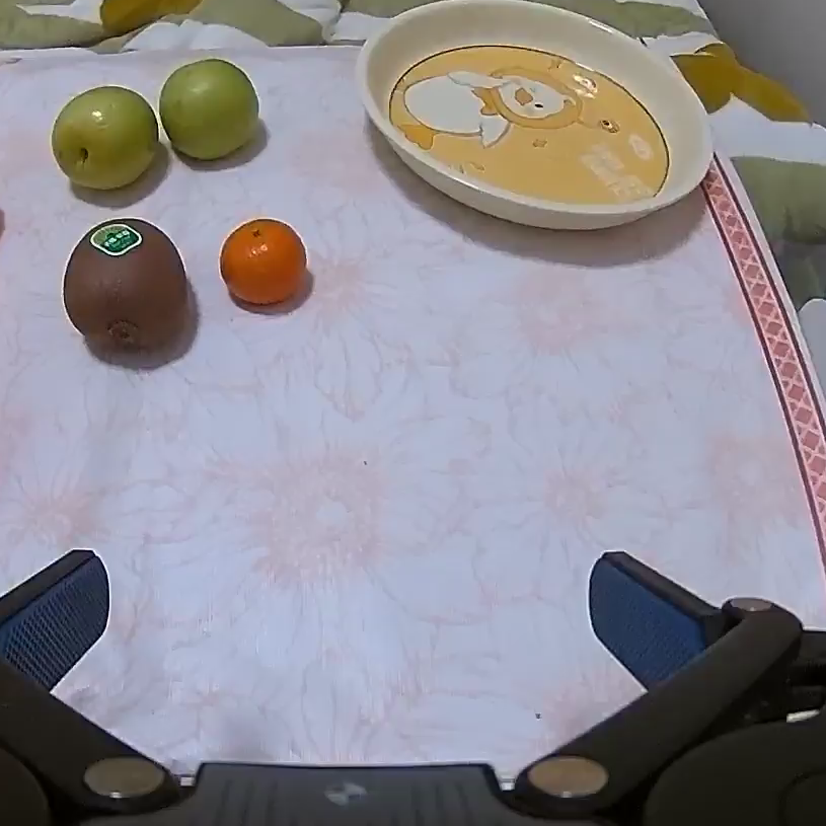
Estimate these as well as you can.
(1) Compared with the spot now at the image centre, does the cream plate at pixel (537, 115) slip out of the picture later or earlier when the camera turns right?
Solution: Later.
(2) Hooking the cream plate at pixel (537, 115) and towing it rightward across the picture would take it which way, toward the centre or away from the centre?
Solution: Away from the centre.
